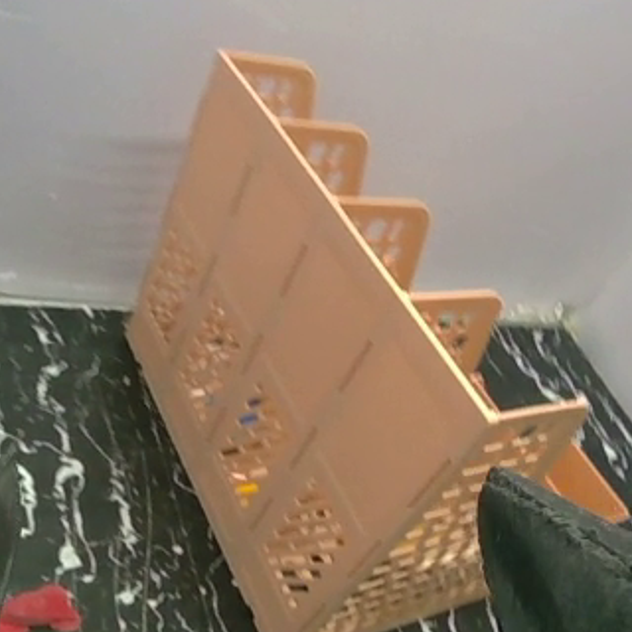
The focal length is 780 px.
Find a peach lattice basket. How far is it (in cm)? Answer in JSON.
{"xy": [332, 419], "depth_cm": 44.9}
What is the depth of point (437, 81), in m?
0.69
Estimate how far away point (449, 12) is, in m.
0.64
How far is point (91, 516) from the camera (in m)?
0.56
